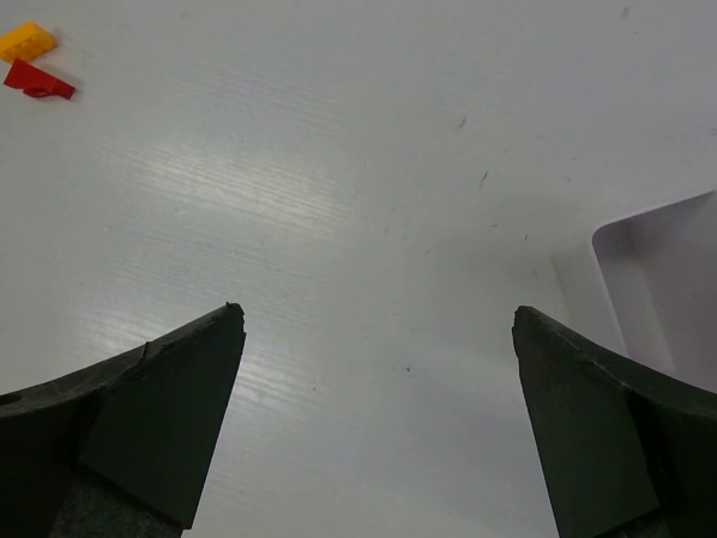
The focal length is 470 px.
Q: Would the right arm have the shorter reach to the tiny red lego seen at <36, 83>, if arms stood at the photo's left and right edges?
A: No
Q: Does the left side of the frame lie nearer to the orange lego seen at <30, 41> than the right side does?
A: Yes
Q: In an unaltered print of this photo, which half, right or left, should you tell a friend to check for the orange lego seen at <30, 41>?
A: Left
